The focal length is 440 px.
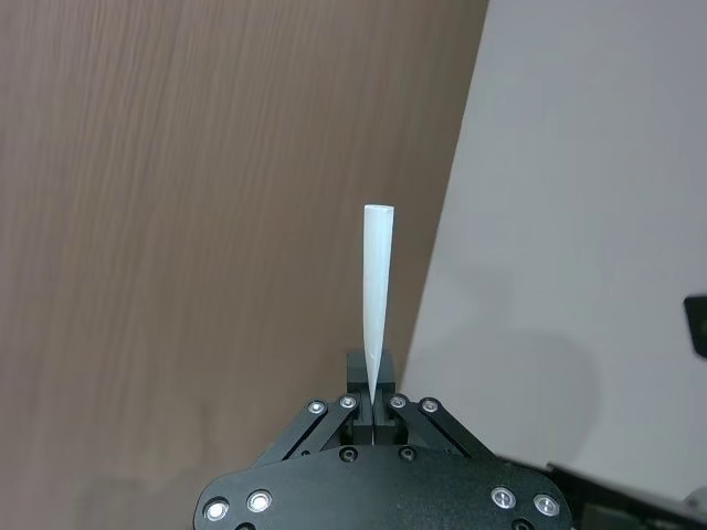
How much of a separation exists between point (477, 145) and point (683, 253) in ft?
1.084

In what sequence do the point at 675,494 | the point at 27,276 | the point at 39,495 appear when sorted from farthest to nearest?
1. the point at 675,494
2. the point at 39,495
3. the point at 27,276

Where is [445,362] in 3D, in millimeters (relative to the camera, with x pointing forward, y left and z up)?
(764, -164, -168)

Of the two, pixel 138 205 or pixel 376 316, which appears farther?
pixel 138 205

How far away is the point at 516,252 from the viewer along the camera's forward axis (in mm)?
692

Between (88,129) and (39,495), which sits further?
(39,495)

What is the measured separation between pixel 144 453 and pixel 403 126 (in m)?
0.487

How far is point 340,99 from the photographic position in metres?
0.472

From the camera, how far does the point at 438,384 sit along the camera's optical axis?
2.539 feet

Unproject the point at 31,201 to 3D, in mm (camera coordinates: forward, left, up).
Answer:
(269, 201, 41)

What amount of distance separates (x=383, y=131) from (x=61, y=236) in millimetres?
388

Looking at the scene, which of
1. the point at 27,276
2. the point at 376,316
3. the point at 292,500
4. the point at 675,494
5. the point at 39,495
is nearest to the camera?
the point at 292,500

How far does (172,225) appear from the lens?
35.1 cm

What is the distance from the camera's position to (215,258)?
1.292 feet

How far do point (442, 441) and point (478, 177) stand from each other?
63.6cm

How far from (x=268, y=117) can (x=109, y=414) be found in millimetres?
288

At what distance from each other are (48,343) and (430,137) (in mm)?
551

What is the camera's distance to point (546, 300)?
2.200 feet

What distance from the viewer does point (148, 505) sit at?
0.403 m

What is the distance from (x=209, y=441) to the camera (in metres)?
0.449

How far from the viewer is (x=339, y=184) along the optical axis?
1.667ft

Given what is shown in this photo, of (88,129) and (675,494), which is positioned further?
(675,494)

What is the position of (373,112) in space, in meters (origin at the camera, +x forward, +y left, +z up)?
(0.527, -0.026, 0.188)
